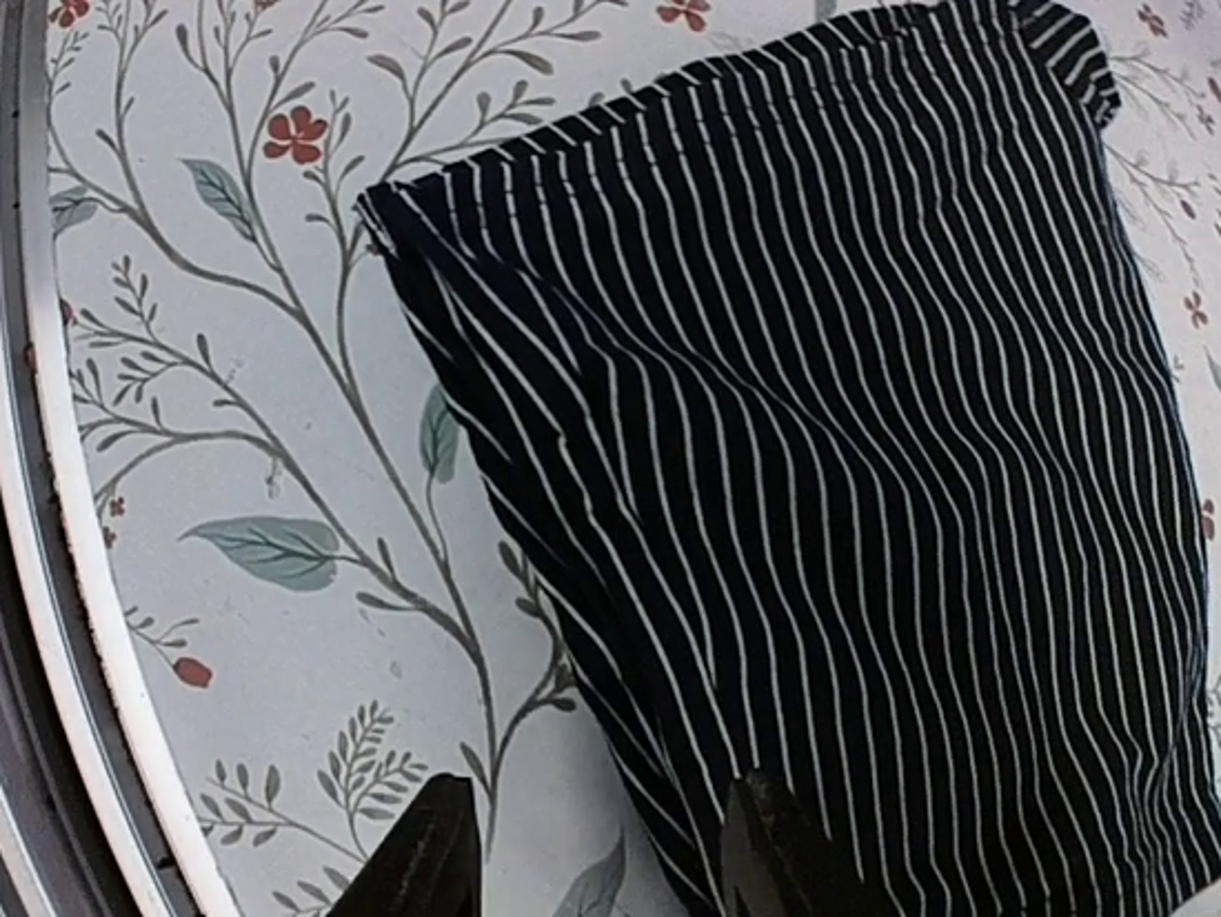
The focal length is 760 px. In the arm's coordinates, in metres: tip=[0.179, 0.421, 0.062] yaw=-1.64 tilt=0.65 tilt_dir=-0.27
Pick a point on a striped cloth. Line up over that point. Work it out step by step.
Striped cloth: at (789, 334)
Going straight down, the gripper lands at: (564, 726)
Offset right in the picture ≈ 0.050 m
Offset up in the picture ≈ 0.081 m
Picture right, in the arm's axes = (cos(yaw), sin(yaw)) = (cos(-1.64), sin(-1.64)) = (-0.069, -0.998)
Picture up, in the arm's axes = (-sin(yaw), cos(yaw)) = (0.998, -0.069)
Move = offset right × picture right + offset up × picture up = 0.050 × (-0.069, -0.998) + 0.081 × (0.998, -0.069) = (0.077, -0.055) m
Target = tip + move = (0.179, 0.421) + (0.077, -0.055) = (0.256, 0.366) m
Distance to move = √(0.077² + (-0.055)²) = 0.095 m
Lined up already (within 0.02 m)? 0.095 ≥ 0.02, so no
